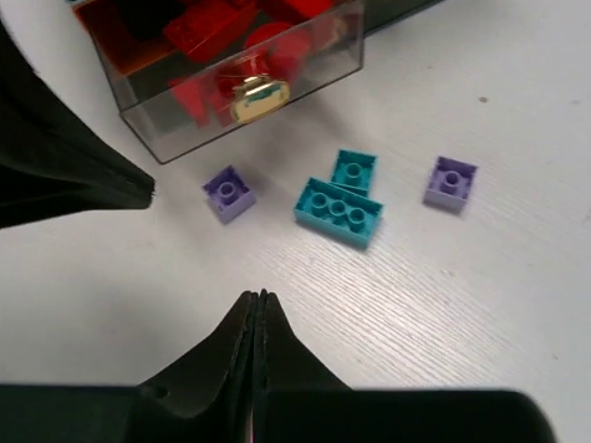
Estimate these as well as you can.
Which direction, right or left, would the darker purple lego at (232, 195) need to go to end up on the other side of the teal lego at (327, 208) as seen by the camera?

right

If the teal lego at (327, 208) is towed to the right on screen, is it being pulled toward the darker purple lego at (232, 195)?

no

